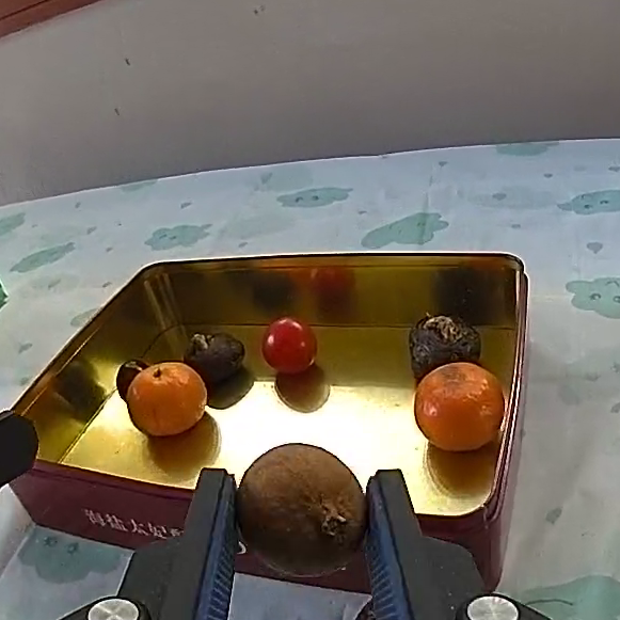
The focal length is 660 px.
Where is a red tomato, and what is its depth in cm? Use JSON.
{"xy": [288, 345], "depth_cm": 35.2}
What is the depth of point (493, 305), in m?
0.34
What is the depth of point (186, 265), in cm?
40.5
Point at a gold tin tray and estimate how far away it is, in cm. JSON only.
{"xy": [104, 480], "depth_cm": 25.2}
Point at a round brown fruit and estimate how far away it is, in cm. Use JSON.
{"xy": [300, 499], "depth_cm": 10.8}
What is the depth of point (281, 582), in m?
0.25
